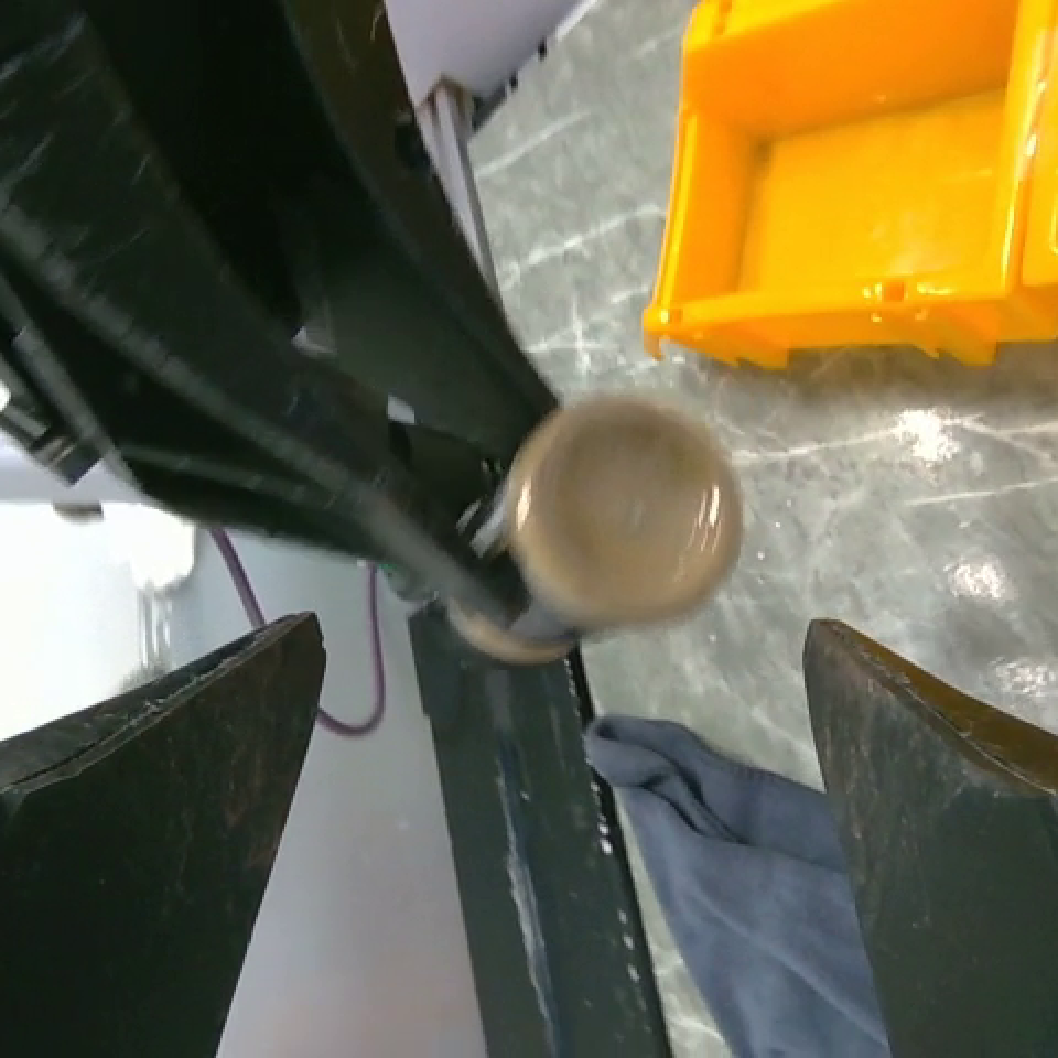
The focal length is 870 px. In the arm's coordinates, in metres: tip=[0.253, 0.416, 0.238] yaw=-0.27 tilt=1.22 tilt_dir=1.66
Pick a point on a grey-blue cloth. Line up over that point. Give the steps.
Grey-blue cloth: pixel (741, 849)
Where the gripper would land: (1009, 666)
Gap right in the picture ≈ -0.107 m
Gap up in the picture ≈ -0.072 m
Picture right, in the arm's axes = (cos(yaw), sin(yaw)) = (cos(-0.27), sin(-0.27)) = (0.964, -0.267)
Picture up, in the arm's axes = (-sin(yaw), cos(yaw)) = (0.267, 0.964)
Move = gap right × picture right + gap up × picture up = -0.107 × (0.964, -0.267) + (-0.072) × (0.267, 0.964) = (-0.122, -0.041) m
Target = tip + move = (0.253, 0.416) + (-0.122, -0.041) = (0.131, 0.375) m
Length of the move = √((-0.122)² + (-0.041)²) = 0.129 m
Lined up to begin with (within 0.02 m)? 0.129 ≥ 0.02, so no
